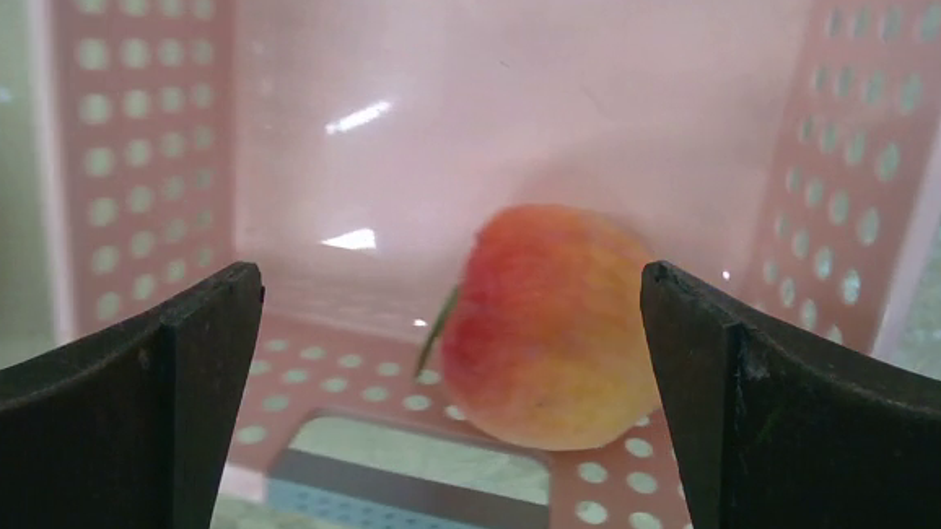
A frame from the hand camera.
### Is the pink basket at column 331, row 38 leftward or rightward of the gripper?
left

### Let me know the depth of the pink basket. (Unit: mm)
224

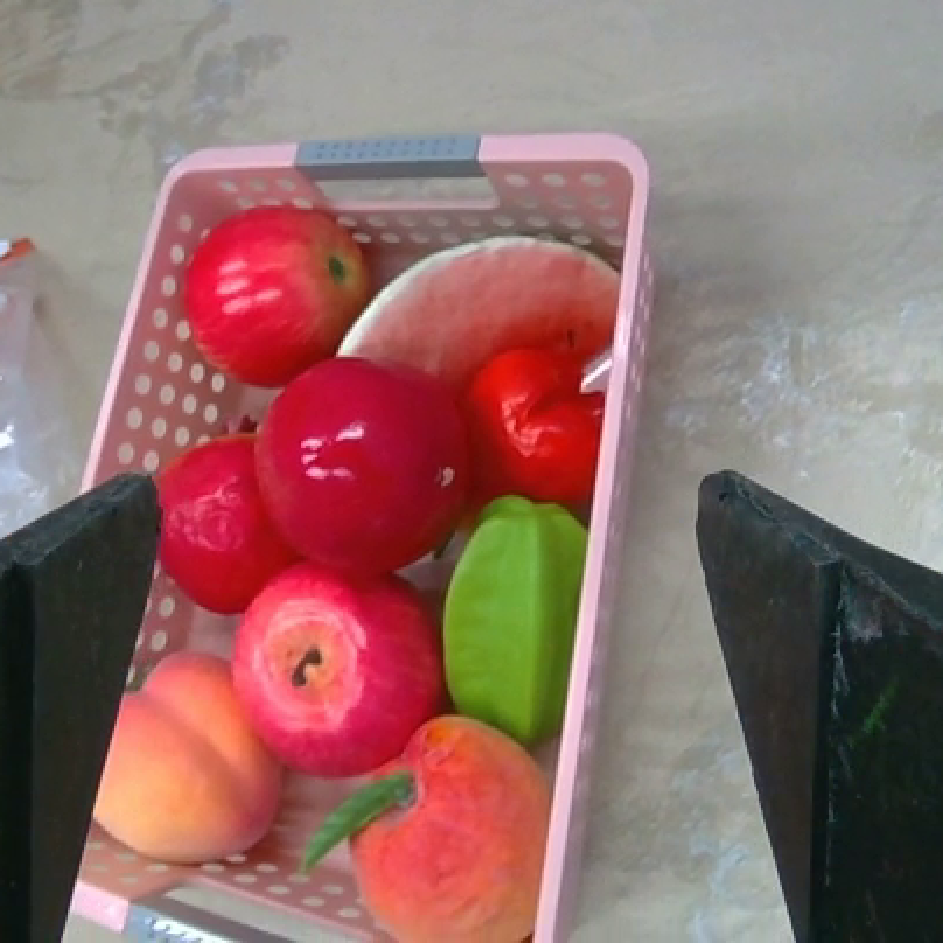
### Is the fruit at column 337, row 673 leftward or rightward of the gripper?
left

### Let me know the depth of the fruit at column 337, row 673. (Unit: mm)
315

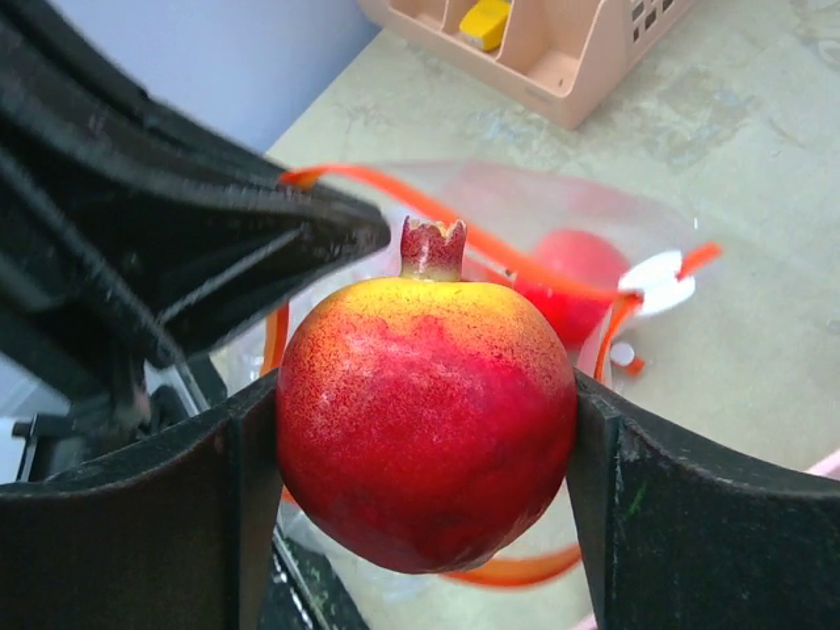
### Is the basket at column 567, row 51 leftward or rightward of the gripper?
right

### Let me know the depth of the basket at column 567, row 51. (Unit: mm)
459

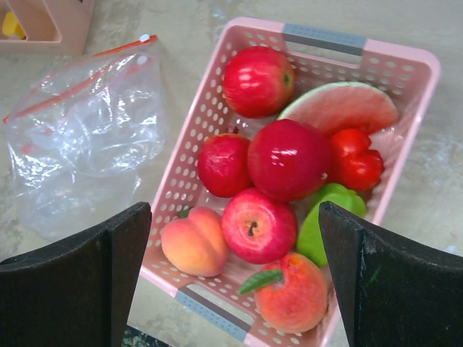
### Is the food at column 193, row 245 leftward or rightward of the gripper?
left

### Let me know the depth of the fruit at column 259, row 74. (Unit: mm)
286

